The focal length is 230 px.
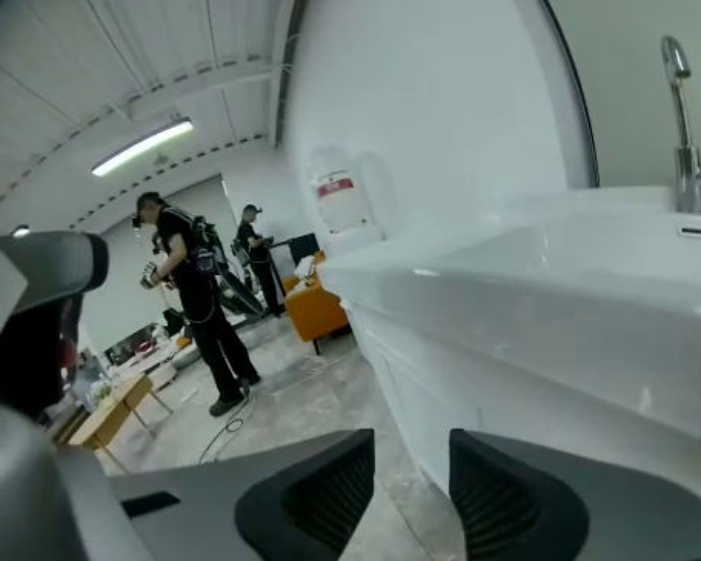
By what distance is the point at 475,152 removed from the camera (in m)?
0.594

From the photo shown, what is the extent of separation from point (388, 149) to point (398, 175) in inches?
5.59

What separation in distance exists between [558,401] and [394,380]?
329 mm

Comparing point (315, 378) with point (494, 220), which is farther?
point (315, 378)

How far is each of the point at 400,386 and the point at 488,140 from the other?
67.1 centimetres

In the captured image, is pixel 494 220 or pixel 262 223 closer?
pixel 494 220

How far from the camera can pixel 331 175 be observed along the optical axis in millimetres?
1258

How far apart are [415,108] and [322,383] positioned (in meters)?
1.582

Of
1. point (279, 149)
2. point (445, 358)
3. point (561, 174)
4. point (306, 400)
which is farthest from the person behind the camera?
point (279, 149)

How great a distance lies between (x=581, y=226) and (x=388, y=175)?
36.47 inches

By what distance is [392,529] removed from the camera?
1.610ft

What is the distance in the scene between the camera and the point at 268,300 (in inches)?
144.79

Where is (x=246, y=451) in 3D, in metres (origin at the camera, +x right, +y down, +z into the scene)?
(-0.635, 0.915, 1.098)

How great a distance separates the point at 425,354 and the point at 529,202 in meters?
0.525

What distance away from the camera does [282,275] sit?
3.627 meters

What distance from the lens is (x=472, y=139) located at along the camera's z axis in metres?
0.588

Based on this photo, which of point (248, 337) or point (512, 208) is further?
point (248, 337)

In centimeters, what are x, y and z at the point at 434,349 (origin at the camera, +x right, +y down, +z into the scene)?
(8.1, 6.8, 21.2)

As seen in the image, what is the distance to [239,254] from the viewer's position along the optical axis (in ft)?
11.668

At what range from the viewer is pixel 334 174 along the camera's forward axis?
1257 mm

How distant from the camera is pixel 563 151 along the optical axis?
359 millimetres

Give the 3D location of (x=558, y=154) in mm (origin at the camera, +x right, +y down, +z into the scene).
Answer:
(435, -308, 368)

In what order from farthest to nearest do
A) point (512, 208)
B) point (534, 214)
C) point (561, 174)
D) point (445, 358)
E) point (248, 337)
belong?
point (248, 337)
point (512, 208)
point (534, 214)
point (561, 174)
point (445, 358)
